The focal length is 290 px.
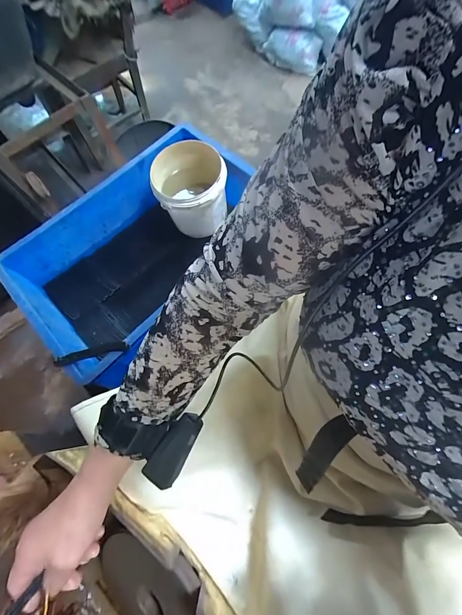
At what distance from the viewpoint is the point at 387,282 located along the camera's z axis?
0.176 meters

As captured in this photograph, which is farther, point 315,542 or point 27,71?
point 27,71

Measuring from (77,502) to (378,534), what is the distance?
13.32 inches

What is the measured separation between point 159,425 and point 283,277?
195 mm

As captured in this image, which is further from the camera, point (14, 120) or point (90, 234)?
point (14, 120)

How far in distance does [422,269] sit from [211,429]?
31.4cm

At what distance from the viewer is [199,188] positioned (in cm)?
75.7

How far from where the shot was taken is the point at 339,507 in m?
0.375

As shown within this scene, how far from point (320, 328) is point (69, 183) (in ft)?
5.215

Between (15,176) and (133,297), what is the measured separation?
709 millimetres

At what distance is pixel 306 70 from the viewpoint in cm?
215.7

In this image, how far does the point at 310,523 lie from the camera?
1.258 ft

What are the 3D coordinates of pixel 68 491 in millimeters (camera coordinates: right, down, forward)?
(-163, 185, 293)

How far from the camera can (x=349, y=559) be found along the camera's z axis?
344 mm

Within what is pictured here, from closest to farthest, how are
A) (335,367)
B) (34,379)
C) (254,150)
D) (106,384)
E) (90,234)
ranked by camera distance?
(335,367) < (106,384) < (90,234) < (34,379) < (254,150)

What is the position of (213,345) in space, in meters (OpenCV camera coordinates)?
(-0.016, 0.035, 0.273)

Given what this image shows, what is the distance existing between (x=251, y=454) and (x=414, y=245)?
0.371 meters

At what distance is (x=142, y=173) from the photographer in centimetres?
67.3

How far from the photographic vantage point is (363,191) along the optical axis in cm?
16.1

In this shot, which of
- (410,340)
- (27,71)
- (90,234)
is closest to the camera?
(410,340)

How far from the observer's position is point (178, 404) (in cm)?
29.5

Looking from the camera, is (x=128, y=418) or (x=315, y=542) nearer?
(x=128, y=418)

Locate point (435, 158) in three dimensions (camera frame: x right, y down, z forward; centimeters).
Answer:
(9.7, -7.1, 13.9)
